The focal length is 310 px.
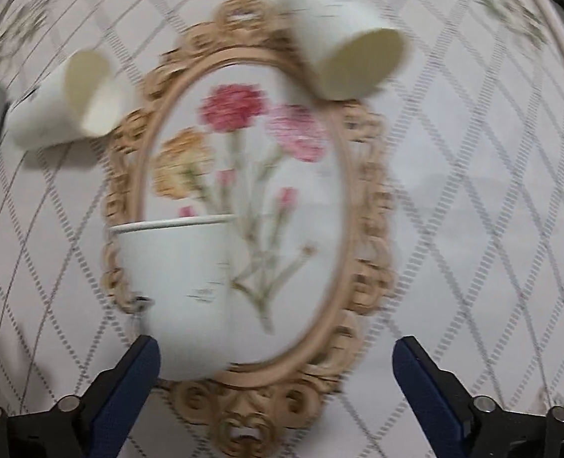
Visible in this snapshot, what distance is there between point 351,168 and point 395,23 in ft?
0.525

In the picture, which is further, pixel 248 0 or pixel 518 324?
pixel 248 0

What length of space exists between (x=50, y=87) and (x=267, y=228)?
18.6 cm

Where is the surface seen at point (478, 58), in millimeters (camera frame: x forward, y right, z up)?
(222, 192, 172)

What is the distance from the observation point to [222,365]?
15.7 centimetres

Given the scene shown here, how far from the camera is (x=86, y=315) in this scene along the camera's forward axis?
199 millimetres

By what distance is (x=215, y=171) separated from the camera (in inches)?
8.22

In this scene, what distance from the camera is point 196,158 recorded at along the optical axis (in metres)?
0.210

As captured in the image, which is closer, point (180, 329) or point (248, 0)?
point (180, 329)

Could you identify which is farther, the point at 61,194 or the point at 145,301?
the point at 61,194

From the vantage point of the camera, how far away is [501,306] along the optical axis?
0.199m

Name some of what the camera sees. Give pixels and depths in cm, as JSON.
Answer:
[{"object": "upright white paper cup", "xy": [178, 290], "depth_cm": 14.0}]

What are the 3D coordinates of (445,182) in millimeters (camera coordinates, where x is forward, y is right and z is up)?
(208, 124, 37)

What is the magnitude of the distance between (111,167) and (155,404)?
0.187m

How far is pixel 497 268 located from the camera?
20.2cm

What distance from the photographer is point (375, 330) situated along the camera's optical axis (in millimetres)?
198

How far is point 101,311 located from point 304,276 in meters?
0.155

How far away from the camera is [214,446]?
18.9 cm
